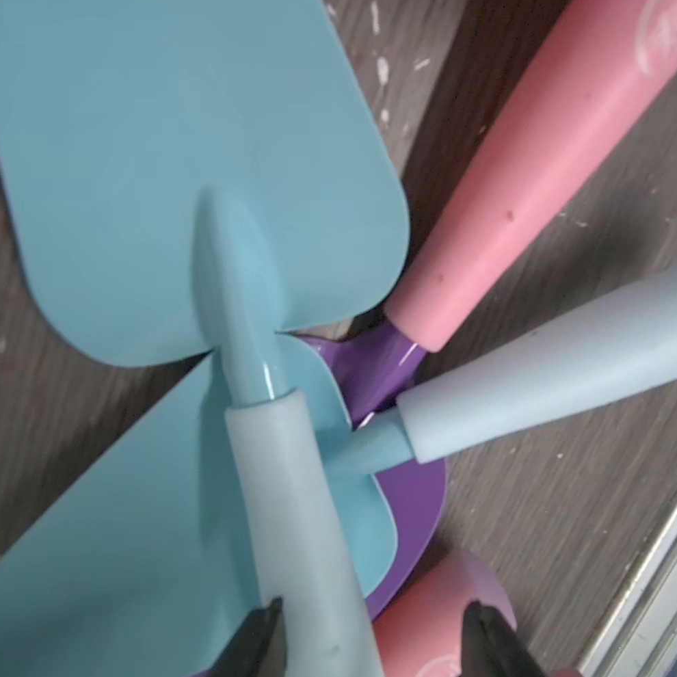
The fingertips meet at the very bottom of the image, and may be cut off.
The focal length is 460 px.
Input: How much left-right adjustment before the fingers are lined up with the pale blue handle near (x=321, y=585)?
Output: 0.8 centimeters left.
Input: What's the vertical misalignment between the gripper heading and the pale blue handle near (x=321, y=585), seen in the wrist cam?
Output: 1.5 centimeters up.
